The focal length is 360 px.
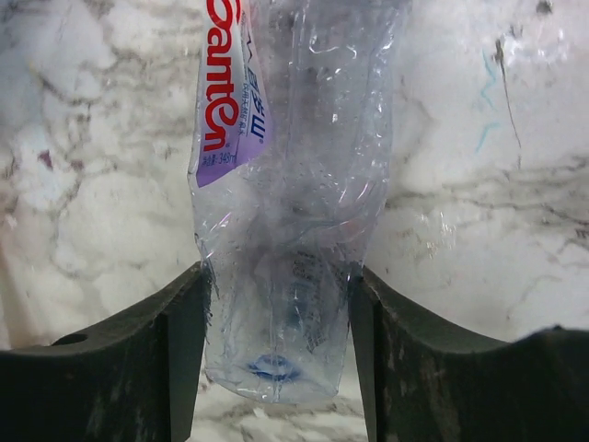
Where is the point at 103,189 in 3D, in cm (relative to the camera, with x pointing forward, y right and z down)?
(16.8, -9.1, -1.6)

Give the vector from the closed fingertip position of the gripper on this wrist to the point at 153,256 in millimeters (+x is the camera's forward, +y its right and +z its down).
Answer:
(26, -64, -4)

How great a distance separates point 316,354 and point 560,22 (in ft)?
0.457

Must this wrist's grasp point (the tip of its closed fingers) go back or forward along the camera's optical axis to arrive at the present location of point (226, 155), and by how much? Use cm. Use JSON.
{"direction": "back", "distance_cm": 3.4}

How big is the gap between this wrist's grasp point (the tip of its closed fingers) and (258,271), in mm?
19

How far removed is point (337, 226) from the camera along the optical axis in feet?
0.441

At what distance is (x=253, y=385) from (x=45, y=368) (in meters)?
0.103

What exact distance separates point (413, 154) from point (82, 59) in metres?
0.140

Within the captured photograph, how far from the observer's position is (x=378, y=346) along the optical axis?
9.0 centimetres

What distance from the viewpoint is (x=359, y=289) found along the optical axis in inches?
4.65

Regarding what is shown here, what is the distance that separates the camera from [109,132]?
0.157 metres

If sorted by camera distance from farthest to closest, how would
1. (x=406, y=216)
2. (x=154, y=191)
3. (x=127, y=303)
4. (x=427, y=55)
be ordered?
(x=127, y=303)
(x=154, y=191)
(x=406, y=216)
(x=427, y=55)

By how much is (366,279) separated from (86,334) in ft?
0.267

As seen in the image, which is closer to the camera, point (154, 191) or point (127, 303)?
point (154, 191)

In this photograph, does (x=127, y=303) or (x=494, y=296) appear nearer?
(x=494, y=296)

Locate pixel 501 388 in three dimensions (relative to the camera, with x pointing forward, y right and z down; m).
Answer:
(0.041, 0.024, 0.019)

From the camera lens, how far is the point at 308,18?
0.126 m

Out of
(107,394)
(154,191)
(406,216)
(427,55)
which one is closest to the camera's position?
(107,394)

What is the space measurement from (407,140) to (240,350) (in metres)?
0.100

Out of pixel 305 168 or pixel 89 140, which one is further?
pixel 89 140

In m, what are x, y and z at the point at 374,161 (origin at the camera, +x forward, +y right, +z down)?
(0.136, 0.029, -0.023)

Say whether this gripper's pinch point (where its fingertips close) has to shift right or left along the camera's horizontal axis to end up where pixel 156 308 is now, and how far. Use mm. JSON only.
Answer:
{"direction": "left", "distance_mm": 32}

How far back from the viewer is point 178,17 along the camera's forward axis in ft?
0.443

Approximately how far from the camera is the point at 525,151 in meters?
0.126

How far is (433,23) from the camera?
0.119 m

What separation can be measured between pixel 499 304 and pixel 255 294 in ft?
0.326

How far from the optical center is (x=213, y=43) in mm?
105
